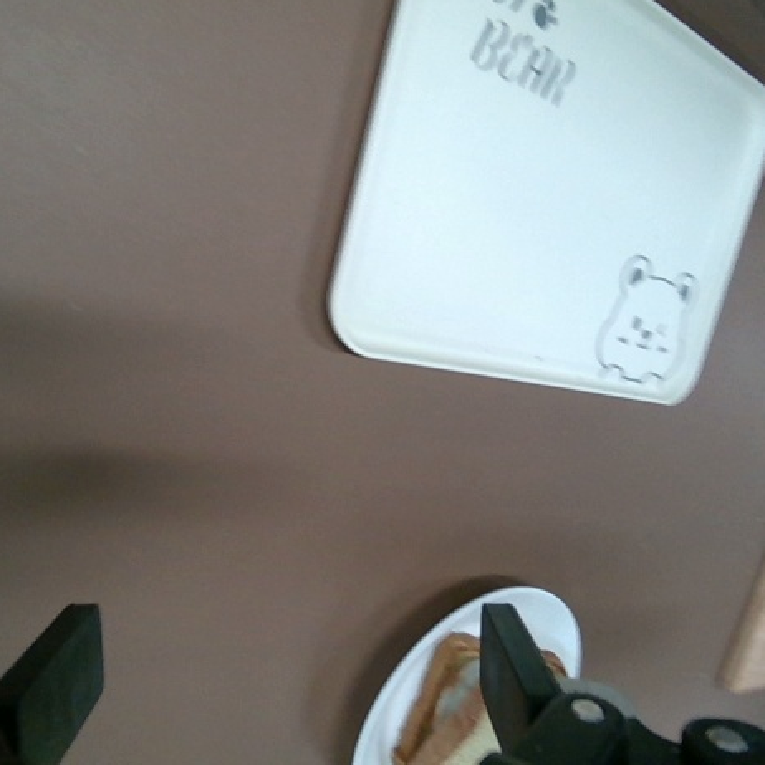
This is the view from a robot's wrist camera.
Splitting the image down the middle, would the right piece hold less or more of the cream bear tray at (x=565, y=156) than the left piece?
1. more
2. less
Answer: 1
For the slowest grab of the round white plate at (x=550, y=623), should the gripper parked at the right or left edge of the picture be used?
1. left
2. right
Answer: 1
